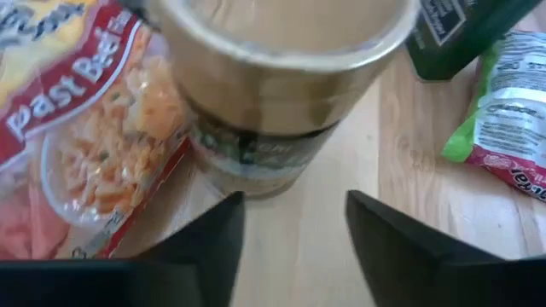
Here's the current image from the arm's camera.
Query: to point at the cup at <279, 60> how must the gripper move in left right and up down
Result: It needs 0.9 centimeters left and 5.5 centimeters up.
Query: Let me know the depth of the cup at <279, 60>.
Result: 5.0 centimeters, roughly.
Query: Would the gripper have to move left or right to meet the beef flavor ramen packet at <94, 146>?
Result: Left!
